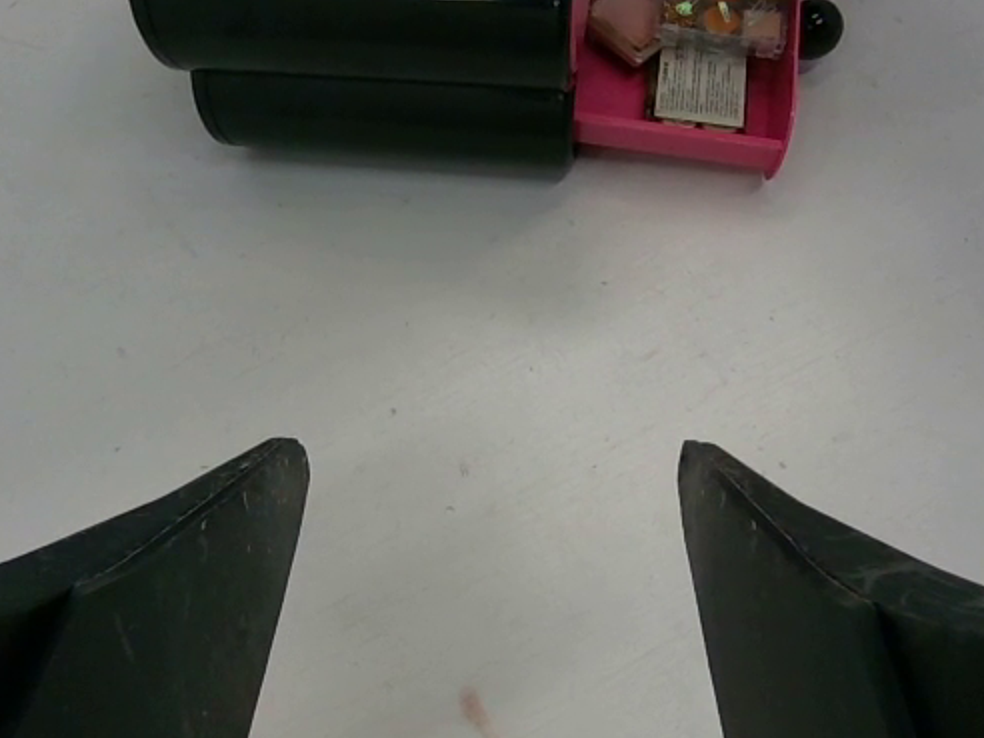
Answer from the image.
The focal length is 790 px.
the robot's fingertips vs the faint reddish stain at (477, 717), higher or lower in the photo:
Higher.
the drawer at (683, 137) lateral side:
Right.
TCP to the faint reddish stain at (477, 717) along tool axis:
1.3 cm.
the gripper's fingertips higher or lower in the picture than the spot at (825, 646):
Higher.
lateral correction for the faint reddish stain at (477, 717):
Left: 1.1 cm.
